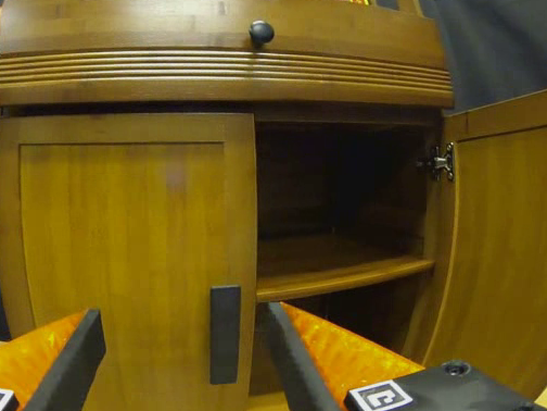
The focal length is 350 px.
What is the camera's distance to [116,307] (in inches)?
12.96

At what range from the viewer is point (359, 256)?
0.516 meters

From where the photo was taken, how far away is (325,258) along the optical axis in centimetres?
52.1

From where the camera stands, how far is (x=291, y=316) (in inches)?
5.89

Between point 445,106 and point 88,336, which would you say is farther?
point 445,106

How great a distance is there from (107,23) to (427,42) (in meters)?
0.403

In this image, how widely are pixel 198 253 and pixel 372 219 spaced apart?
1.174ft

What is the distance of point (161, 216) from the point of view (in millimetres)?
332

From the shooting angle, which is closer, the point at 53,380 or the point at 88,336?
the point at 53,380

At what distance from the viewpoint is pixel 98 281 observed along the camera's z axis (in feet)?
1.046

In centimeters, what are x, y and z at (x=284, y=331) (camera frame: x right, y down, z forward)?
(0.7, 6.0, 13.8)

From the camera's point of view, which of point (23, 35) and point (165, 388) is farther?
point (165, 388)

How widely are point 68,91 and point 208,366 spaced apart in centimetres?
37.7

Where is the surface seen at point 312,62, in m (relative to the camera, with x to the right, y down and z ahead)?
(0.048, -0.169, 0.343)

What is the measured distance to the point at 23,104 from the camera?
0.253m

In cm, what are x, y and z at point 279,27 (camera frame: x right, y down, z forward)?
(1.6, -21.2, 32.9)

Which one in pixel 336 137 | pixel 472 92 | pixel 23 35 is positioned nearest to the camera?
pixel 23 35

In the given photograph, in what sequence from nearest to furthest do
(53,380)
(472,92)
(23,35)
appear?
(53,380)
(23,35)
(472,92)

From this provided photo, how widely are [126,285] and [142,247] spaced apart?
51 millimetres

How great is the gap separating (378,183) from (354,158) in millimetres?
96

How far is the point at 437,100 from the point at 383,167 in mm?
185

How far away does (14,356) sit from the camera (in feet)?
0.282

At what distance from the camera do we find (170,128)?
1.046 ft
